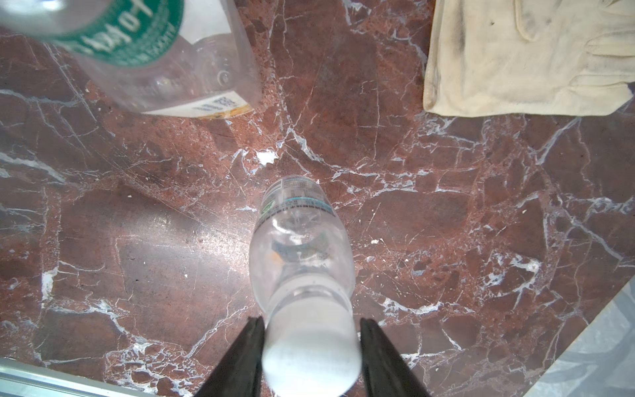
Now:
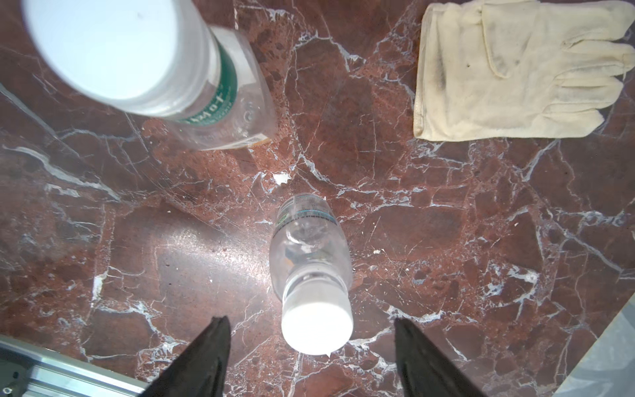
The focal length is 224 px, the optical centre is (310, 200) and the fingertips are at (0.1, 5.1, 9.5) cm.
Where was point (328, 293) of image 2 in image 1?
[325, 313]
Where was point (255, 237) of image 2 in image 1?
[237, 226]
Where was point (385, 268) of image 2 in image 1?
[383, 259]
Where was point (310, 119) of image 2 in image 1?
[301, 84]
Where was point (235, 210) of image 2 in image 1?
[211, 195]
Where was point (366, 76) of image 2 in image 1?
[371, 32]
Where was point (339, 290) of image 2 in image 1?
[338, 306]
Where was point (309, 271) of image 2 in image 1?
[301, 285]
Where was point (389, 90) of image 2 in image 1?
[397, 51]
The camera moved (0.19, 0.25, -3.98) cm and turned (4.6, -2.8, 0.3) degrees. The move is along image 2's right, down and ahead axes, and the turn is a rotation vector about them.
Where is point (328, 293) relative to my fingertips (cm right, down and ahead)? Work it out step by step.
In image 1: (325, 313)
Lens distortion: small
Without the rotation = (325, 313) rotated by (-4.6, 2.8, -0.3) degrees = (338, 337)
Parallax in y = 337 − 293 = 44 px
Pixels from centre = 337 − 200 = 137 px
Depth = (focal length × move down − pixels from centre × move ahead) / parallax = (224 × 0.25 − 137 × (-3.98)) / 44 = (56 − (-545.26)) / 44 = 601.26 / 44 = 13.7 cm
Right of the camera ≈ 1.1 cm
Down from the camera ≈ 5.3 cm
Offset = (right, down, depth) − fingertips = (1.1, 5.3, 13.7) − (0.1, 5.1, 9.5) = (1.0, 0.2, 4.2) cm
Between the fingers? no
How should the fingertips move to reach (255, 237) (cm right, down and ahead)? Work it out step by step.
In image 1: (237, 226)
Lens distortion: small
Without the rotation = (237, 226) rotated by (-4.6, 2.8, -0.3) degrees = (248, 244)
Parallax in x = 248 − 255 = -7 px, too small to triangulate
Depth ≈ 28.7 cm
Right of the camera ≈ -7.0 cm
Down from the camera ≈ 4.4 cm
Offset = (right, down, depth) − fingertips = (-7.0, 4.4, 28.7) − (0.1, 5.1, 9.5) = (-7.1, -0.7, 19.2) cm
Between the fingers? no
